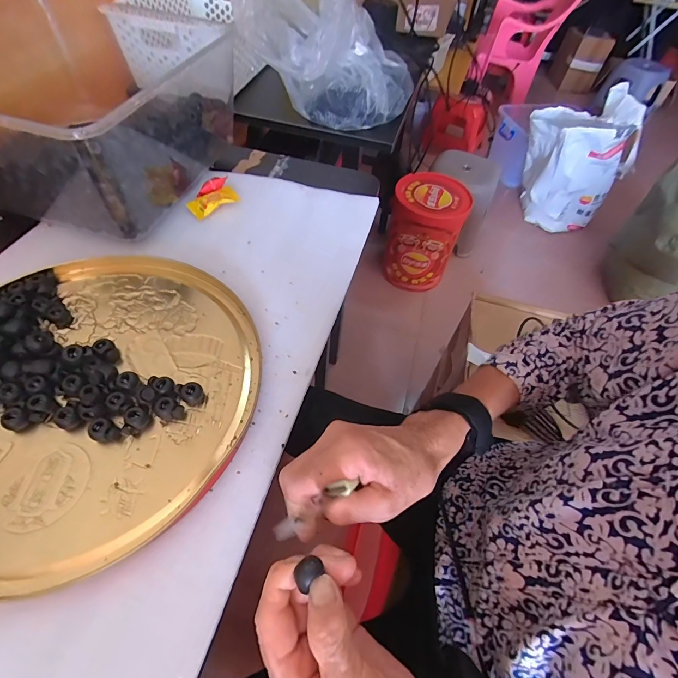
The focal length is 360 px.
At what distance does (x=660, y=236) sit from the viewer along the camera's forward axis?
49.75 inches

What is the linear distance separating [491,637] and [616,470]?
0.190m

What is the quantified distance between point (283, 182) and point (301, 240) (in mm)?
111

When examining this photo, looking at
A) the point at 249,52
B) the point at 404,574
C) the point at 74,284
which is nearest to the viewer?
the point at 74,284

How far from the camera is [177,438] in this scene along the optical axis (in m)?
0.288

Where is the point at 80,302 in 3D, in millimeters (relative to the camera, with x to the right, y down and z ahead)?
(-259, -37, 364)

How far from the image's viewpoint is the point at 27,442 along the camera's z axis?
282mm

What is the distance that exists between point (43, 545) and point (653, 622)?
0.356m

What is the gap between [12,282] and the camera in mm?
360

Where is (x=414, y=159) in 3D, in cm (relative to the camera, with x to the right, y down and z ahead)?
(44.7, -106.0, 214.2)

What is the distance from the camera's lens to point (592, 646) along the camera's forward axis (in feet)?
0.673

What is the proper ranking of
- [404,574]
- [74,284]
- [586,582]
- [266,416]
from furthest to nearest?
[404,574] > [74,284] > [266,416] > [586,582]

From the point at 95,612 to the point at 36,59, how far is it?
2.260 ft

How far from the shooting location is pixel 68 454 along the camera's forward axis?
278 millimetres

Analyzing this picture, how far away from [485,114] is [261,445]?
2254mm

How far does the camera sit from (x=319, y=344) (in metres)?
0.354

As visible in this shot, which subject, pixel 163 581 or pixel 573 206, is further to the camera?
pixel 573 206

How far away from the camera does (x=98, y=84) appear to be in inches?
23.07

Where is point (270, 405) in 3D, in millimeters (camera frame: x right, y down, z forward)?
(-59, 57, 310)

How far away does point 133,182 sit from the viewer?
36.3 centimetres

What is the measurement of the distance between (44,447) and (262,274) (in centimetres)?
24.5

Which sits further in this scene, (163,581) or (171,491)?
(171,491)

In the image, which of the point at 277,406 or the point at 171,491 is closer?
the point at 171,491
